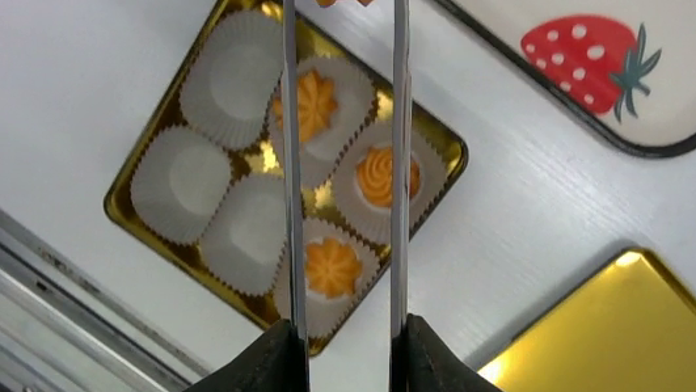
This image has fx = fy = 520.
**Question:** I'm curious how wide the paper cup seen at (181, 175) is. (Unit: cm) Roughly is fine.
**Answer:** About 6 centimeters, judging by the image.

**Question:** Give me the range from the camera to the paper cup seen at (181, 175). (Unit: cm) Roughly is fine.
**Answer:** Maybe 35 centimeters.

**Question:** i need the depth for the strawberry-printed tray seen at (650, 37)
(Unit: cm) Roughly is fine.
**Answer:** It's about 31 centimeters away.

